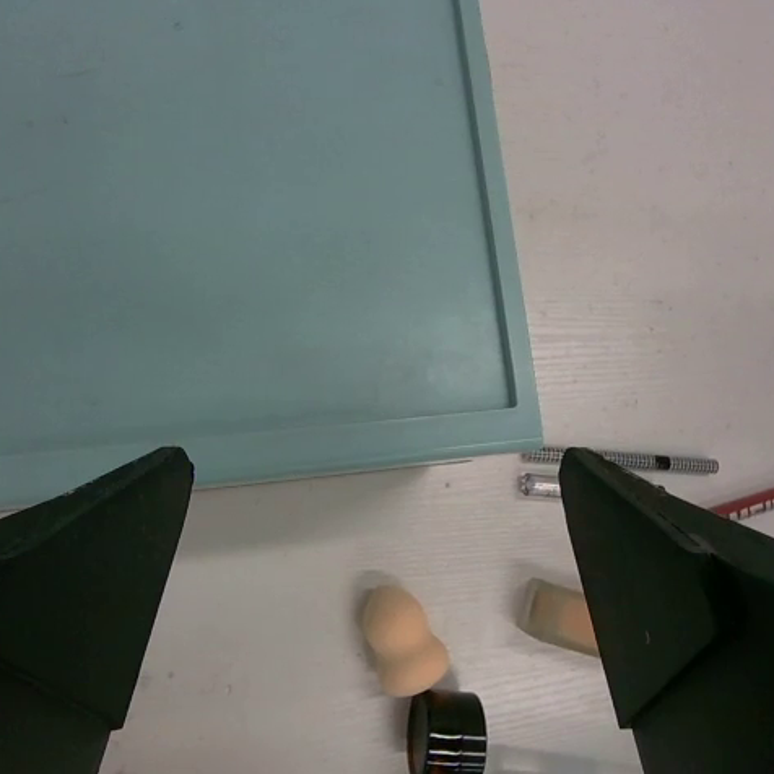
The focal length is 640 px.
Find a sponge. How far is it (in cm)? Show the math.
Pixel: (405, 639)
Edges: (378, 586), (423, 690)
Size in the image = √((423 - 378)² + (690 - 586)²) = 113 px
True size ≈ 5.8 cm
Depth = focal length × true size / size in the image = 640 × 5.8 / 113 = 32.8 cm
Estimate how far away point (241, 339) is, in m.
0.211
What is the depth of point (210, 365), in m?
0.207
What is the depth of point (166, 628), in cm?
33.8
